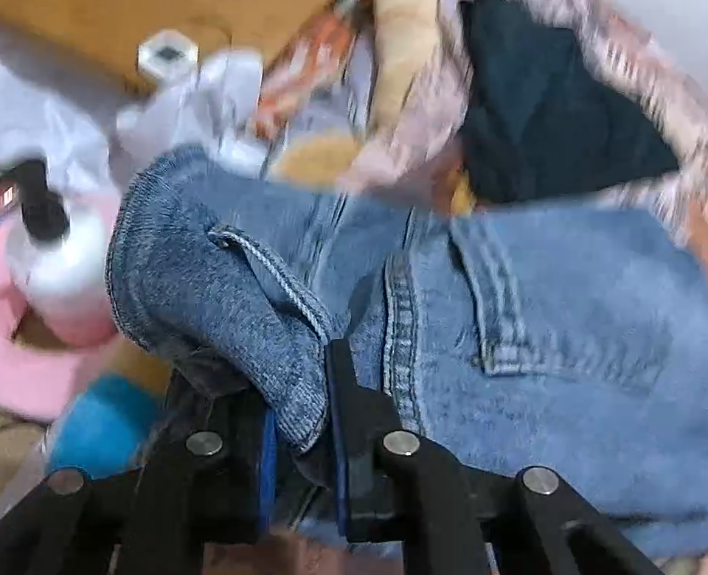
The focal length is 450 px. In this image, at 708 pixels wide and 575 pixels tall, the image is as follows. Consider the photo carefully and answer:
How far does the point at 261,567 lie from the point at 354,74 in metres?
0.429

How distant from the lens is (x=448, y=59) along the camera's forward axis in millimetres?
421

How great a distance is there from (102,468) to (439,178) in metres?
0.308

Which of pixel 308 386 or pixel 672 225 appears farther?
pixel 672 225

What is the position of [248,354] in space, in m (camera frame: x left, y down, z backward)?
(0.022, 0.015, -0.095)

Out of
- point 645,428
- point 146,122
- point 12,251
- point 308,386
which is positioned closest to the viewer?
point 308,386

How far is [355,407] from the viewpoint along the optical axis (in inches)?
3.57

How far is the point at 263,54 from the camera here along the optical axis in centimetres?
37.0

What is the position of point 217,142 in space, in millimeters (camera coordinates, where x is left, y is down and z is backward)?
(107, -114, -333)

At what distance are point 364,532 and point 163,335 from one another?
73 millimetres

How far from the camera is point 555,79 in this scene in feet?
1.518

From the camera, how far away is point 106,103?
1.205 feet

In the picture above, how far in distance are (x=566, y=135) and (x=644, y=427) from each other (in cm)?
33.0

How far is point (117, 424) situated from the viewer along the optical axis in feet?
0.595

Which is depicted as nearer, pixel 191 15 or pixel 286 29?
pixel 191 15

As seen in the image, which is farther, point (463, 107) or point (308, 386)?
point (463, 107)

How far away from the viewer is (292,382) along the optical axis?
0.094 meters

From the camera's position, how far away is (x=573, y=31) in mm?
503

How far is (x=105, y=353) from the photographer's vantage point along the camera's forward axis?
30.5 cm

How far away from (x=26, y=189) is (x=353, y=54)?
39.9 centimetres

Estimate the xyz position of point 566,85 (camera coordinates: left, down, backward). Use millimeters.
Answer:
(-260, -230, -461)

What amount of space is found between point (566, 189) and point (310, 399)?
1.170 feet

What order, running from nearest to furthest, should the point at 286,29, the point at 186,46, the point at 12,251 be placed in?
the point at 12,251
the point at 186,46
the point at 286,29
